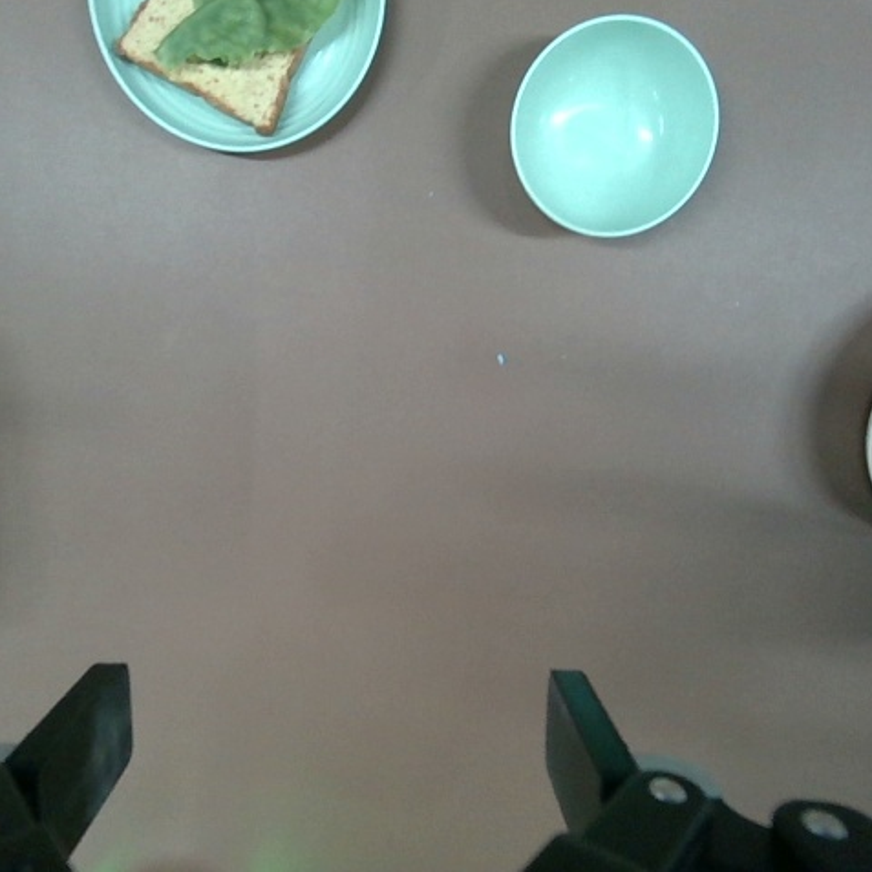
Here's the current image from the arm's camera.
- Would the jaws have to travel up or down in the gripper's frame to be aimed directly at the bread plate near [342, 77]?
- Up.
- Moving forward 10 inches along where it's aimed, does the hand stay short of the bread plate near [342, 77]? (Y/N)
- Y.
